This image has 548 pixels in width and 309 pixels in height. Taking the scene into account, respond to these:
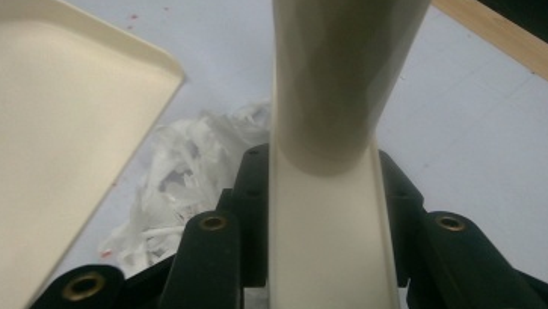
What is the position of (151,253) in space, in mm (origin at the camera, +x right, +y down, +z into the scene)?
(-53, 43, 143)

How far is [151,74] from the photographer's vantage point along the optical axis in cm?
20.4

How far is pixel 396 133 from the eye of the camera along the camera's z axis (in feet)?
0.65

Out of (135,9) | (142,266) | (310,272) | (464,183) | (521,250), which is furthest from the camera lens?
(135,9)

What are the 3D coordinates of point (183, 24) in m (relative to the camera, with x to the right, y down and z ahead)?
(-0.063, -0.091, 0.235)

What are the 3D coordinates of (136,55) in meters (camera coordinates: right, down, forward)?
(-0.086, -0.063, 0.211)

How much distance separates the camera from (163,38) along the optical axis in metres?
0.22

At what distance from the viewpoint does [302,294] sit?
0.219 feet

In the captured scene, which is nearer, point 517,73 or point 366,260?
point 366,260

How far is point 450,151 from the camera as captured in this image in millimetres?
196

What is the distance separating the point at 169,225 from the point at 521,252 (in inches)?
6.95

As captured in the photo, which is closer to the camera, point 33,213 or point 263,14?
point 33,213

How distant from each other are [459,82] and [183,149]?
0.20 meters

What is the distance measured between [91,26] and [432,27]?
0.26 m

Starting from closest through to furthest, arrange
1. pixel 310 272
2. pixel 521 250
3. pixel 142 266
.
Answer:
pixel 310 272
pixel 142 266
pixel 521 250

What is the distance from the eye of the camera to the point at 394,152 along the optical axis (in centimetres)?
19.0

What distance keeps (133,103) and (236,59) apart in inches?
2.81

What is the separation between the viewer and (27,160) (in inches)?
6.38

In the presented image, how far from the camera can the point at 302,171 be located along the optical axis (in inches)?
3.39

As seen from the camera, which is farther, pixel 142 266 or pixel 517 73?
pixel 517 73

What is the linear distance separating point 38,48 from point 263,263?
0.21 m

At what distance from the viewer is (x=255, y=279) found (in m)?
0.07

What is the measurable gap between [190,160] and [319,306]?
12.2 centimetres
